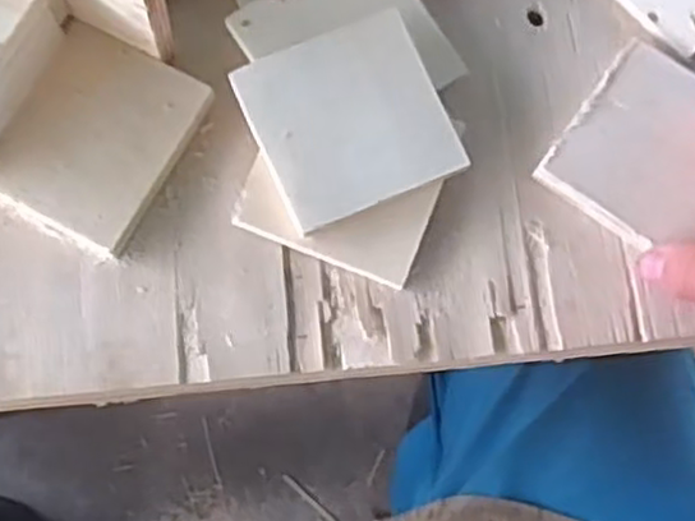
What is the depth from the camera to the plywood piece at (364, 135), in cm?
44.2
